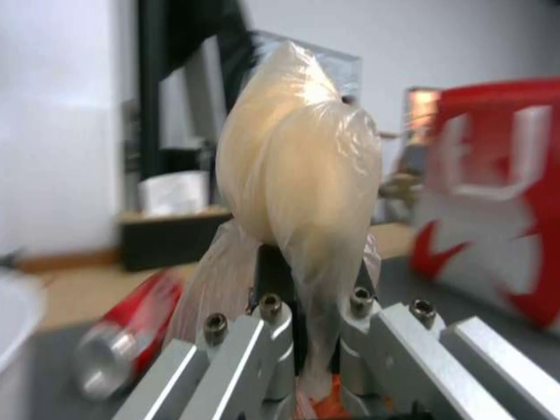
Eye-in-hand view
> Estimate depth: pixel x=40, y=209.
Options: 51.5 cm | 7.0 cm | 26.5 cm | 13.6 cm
51.5 cm
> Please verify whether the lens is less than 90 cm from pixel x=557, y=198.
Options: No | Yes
Yes
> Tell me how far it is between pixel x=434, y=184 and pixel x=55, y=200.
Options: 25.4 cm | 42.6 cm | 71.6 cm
71.6 cm
